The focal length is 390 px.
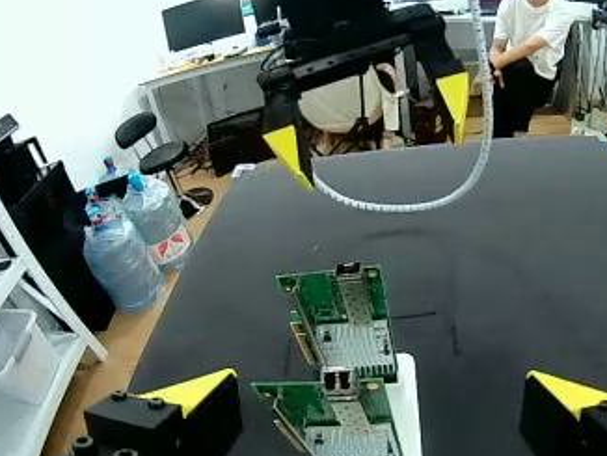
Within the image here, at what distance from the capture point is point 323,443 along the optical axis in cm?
20.5

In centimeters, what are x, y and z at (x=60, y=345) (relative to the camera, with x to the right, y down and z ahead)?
(-105.5, 47.4, 137.8)

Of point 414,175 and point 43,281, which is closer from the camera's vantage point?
point 414,175

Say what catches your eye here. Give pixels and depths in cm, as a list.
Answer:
- cards (328, 421): 19.4 cm

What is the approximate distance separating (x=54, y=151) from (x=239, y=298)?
6.232 feet

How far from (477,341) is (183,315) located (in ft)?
1.103

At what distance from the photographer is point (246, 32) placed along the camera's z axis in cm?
264.1

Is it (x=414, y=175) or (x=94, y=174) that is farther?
(x=94, y=174)

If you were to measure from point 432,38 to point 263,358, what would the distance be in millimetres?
324

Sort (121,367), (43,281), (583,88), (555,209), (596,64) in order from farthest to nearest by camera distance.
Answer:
(583,88) > (596,64) > (121,367) > (43,281) > (555,209)

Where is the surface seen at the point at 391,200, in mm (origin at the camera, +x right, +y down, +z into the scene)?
(124, -40, 541)

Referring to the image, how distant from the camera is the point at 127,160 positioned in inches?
93.49

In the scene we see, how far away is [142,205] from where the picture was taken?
1666 millimetres

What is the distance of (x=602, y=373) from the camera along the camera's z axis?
252mm

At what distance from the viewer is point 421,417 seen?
0.930 ft

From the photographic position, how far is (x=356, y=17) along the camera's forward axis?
24.5cm

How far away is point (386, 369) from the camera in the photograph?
0.280 metres

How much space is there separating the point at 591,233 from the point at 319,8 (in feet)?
1.324
